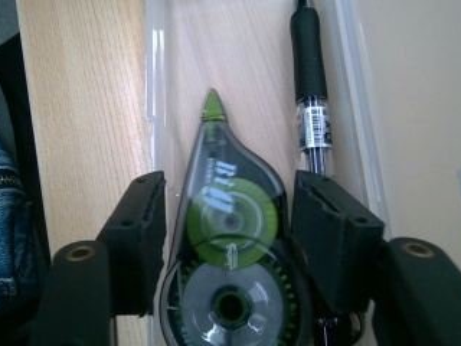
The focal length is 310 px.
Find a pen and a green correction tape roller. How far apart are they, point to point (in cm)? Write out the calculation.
Pen: pixel (309, 74), depth ≈ 11.7 cm
Green correction tape roller: pixel (235, 300), depth ≈ 8.6 cm
Gap in the image plane ≈ 7.8 cm
Depth gap = 11.7 − 8.6 = 3.1 cm
Total distance = √(gap in the image plane² + depth gap²) = √(7.8² + 3.1²) = 8.4 cm
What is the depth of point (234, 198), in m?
0.091
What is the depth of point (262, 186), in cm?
9.1
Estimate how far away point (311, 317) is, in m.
0.085
